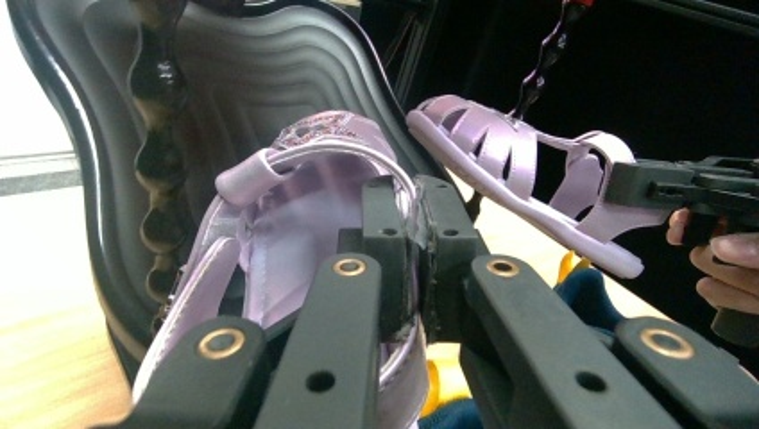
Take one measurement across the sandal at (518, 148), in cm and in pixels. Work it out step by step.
Physical size ~ 14.5 cm
Opposite edges: (434, 98), (646, 225)
Size in the image = sqrt((646 - 434)**2 + (225 - 98)**2) = 247 px
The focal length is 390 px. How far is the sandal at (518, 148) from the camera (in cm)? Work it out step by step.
Depth = focal length * physical size / size in the image = 390 * 14.5 / 247 = 22.9 cm
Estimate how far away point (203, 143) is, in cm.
25.3
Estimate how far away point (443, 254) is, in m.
0.086
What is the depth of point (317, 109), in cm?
32.5
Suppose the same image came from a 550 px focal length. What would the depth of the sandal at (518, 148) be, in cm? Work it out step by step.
Depth = focal length * physical size / size in the image = 550 * 14.5 / 247 = 32.3 cm
